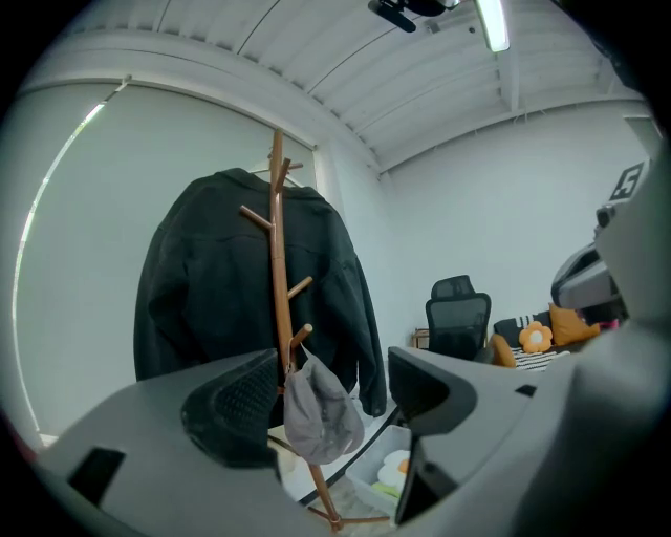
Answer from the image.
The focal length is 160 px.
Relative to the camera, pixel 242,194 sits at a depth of 0.349 metres.
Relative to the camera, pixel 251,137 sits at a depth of 0.885 metres.
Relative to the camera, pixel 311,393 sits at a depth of 0.235 metres.
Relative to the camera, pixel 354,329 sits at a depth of 0.384 metres.
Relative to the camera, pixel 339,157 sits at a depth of 1.298 metres.
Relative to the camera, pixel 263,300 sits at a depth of 0.316 metres.
